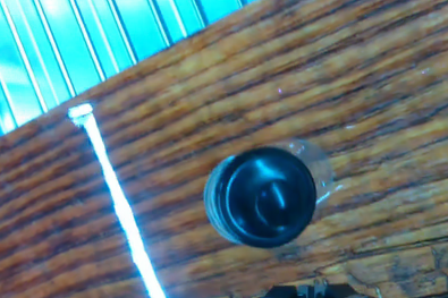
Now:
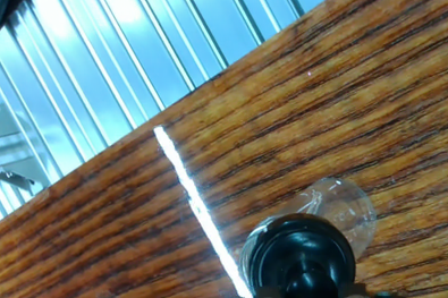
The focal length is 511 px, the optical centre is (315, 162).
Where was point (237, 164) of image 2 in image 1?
[204, 122]
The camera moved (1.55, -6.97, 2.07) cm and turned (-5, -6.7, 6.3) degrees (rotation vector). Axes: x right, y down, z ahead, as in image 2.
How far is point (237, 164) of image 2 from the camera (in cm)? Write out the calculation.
Same point in image 1: (204, 122)
Lens distortion: small
Without the rotation = (204, 122) rotated by (5, 6.7, -6.3) degrees = (258, 87)
Disparity in y = 87 - 164 = -77 px
Pixels from centre = 87 - 162 = -75 px
Depth = (focal length * move down - pixels from centre * move ahead) / disparity = (511 * (-6.97) - (-75) * 2.07) / (-77) = (-3561.67 - (-155.25)) / (-77) = -3406.42 / (-77) = 44.2 cm
